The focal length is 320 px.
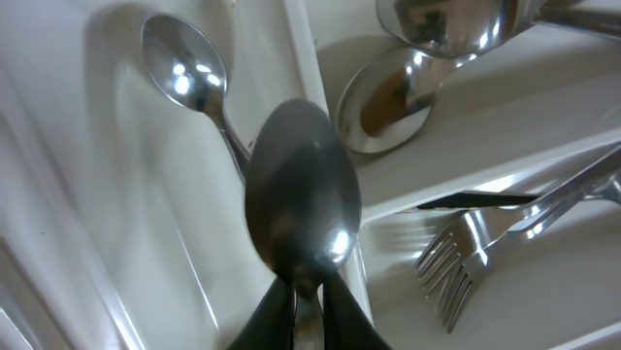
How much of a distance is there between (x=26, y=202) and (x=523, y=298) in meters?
0.255

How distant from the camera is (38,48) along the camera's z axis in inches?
4.74

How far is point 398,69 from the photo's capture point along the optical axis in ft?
0.463

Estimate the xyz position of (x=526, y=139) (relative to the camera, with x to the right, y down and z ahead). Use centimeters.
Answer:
(9.4, -1.6, 13.7)

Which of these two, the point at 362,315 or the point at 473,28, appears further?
the point at 473,28

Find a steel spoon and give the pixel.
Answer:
[303,194]

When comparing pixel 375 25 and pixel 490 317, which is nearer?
pixel 375 25

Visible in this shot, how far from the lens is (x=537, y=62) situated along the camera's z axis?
6.43 inches

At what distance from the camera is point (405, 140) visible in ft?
0.478

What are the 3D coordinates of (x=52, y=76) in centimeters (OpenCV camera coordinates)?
(-10.3, -3.9, 12.4)

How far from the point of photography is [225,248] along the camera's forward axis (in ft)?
0.514

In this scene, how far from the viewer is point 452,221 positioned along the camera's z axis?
0.177 m

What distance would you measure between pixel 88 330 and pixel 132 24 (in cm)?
14.5

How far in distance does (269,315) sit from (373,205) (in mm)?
62

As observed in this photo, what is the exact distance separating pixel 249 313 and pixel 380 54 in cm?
14.6

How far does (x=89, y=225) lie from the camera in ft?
0.467

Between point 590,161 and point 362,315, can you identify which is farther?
point 590,161

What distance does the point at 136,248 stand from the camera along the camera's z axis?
5.83 inches

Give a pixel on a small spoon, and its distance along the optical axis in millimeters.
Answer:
(184, 67), 126 millimeters
